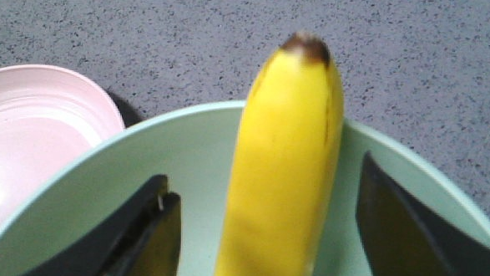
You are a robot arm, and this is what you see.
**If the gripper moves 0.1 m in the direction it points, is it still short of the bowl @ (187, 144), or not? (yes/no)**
no

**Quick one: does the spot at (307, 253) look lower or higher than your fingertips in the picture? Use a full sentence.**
The spot at (307, 253) is lower in the picture.

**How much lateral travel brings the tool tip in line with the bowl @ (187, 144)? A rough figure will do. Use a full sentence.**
Laterally, the bowl @ (187, 144) lies away from the gripper tips by 3 cm to the left.

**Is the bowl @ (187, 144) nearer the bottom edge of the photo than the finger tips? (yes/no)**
No.

